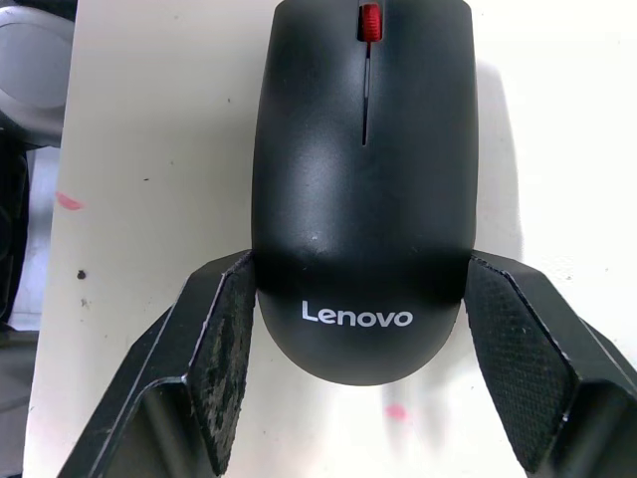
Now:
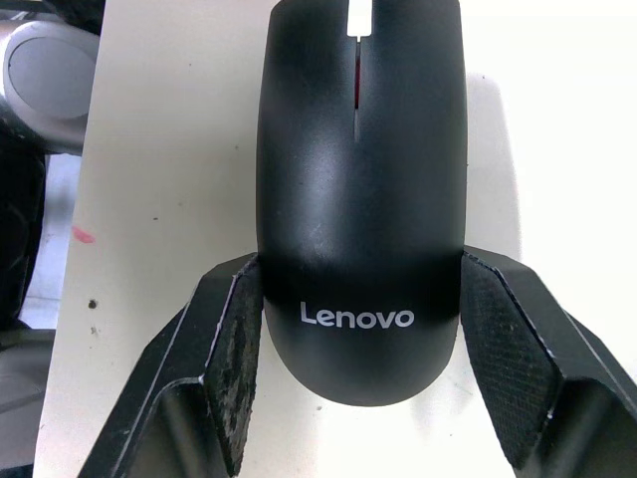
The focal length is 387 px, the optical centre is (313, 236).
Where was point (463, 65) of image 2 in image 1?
moved
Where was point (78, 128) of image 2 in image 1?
[59, 118]
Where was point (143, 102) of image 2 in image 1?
[127, 60]
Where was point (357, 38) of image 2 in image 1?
moved
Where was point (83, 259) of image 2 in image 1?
[69, 228]
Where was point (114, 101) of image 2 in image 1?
[97, 61]
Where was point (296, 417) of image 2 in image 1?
[304, 382]
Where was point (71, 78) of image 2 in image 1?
[50, 65]
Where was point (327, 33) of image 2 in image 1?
moved
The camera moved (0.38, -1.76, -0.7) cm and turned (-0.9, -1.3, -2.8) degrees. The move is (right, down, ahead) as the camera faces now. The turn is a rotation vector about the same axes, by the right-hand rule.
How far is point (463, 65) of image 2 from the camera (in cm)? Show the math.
In image 1: it moved, so can't triangulate
Estimated depth ~ 9.6 cm
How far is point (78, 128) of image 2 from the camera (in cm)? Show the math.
In image 1: (59, 118)
Lens distortion: small
With the camera's turn undone = (59, 118) rotated by (0.9, 1.3, 2.8) degrees = (76, 101)
Parallax in y = 101 - 128 = -27 px
Pixels from centre = 101 - 236 = -135 px
Depth = (focal length * move down - pixels from centre * move ahead) / parallax = (387 * (-1.76) - (-135) * (-0.7)) / (-27) = (-681.12 - 94.5) / (-27) = -775.62 / (-27) = 28.7 cm
